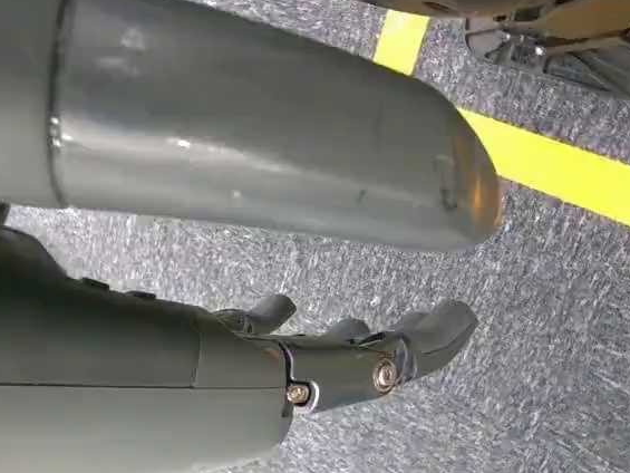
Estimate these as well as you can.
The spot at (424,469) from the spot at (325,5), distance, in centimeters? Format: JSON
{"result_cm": 69.6}
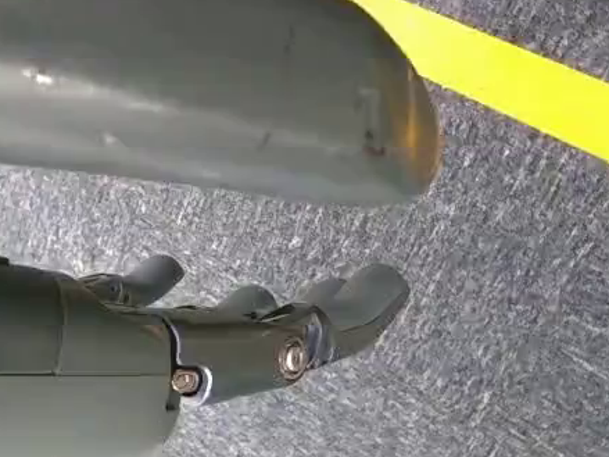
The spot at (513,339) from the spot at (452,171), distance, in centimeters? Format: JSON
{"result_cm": 17.9}
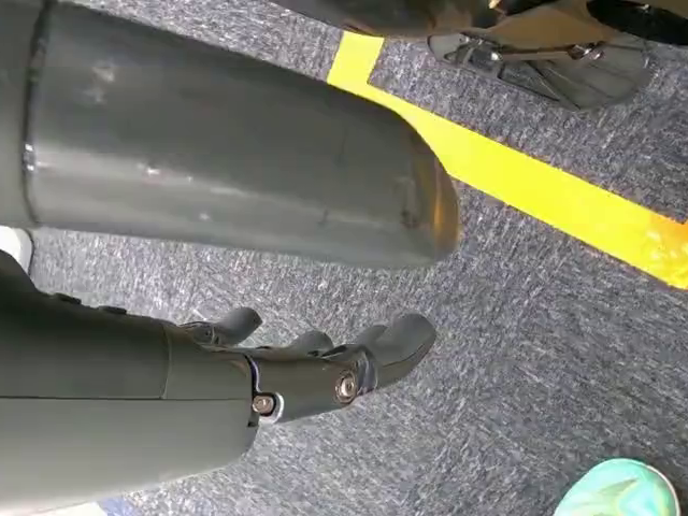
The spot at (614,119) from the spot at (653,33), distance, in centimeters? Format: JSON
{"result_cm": 35.0}
